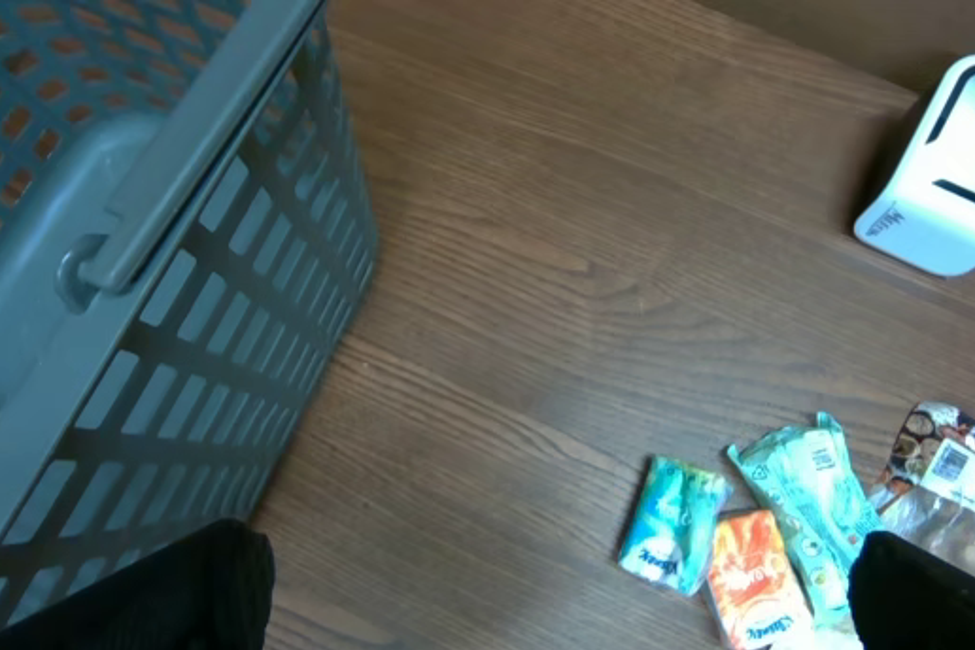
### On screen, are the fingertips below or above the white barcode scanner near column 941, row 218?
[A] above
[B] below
[B] below

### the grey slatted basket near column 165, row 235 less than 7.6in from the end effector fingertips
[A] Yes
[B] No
[A] Yes

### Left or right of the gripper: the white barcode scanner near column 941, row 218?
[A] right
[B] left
[A] right

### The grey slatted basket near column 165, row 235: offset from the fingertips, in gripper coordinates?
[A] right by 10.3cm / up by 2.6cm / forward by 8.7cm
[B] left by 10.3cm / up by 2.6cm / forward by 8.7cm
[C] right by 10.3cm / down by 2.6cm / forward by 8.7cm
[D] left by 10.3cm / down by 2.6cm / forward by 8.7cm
[B] left by 10.3cm / up by 2.6cm / forward by 8.7cm

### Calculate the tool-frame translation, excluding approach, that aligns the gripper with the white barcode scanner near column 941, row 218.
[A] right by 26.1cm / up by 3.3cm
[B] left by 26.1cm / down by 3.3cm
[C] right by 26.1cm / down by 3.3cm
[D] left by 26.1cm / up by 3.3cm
[C] right by 26.1cm / down by 3.3cm

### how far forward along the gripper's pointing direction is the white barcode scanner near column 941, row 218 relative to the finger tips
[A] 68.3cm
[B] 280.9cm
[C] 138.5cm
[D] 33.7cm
[D] 33.7cm

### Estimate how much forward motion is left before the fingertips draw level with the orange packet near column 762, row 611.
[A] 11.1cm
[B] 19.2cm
[B] 19.2cm

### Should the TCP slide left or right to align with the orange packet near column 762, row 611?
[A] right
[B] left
[A] right

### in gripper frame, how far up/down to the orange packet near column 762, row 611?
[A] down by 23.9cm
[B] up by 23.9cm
[A] down by 23.9cm

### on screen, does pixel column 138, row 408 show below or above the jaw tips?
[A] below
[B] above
[B] above

